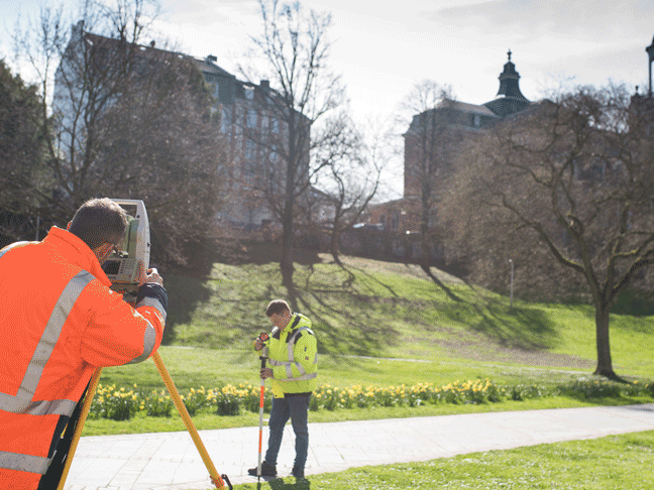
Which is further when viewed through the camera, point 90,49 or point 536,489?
point 90,49

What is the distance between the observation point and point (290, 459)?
7.56 metres

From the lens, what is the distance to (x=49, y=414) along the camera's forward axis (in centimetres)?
244

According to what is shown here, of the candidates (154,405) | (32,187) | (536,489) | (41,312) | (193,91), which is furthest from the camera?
(193,91)

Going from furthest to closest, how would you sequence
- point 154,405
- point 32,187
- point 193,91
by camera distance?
point 193,91 → point 32,187 → point 154,405

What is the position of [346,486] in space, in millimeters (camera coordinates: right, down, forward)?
(208, 2538, 6177)

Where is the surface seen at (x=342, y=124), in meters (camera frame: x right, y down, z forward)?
(0.94, -7.19, 35.14)

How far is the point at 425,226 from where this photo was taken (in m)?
44.7

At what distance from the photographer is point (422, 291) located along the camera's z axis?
116ft

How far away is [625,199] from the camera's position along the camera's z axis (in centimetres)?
1817

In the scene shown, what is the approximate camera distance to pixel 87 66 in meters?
19.2

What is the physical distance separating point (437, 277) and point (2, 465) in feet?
129

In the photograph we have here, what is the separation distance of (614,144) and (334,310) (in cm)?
1528

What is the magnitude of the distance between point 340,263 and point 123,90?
21.9 m

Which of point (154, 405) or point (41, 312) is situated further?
point (154, 405)

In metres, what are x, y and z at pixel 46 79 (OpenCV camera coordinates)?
(-9.12, -5.41, 19.32)

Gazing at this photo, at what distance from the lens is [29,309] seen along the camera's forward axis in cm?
235

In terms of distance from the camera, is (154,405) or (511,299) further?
(511,299)

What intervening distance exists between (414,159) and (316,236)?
10.6 metres

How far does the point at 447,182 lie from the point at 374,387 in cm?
2437

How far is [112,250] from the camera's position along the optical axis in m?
2.83

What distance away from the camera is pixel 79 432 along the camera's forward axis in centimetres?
282

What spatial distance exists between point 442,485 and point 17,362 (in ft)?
16.9
